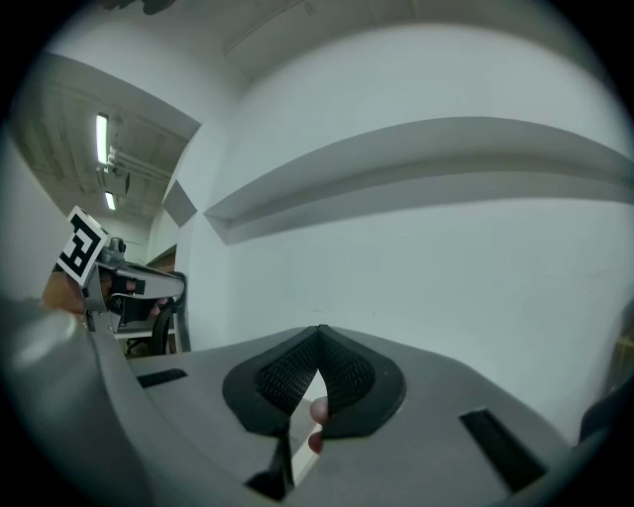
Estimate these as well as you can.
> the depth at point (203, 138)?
61.2 centimetres
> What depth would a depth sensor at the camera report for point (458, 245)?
29.9 centimetres
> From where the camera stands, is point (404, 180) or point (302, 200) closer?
Point (404, 180)
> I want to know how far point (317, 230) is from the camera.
49.4 centimetres
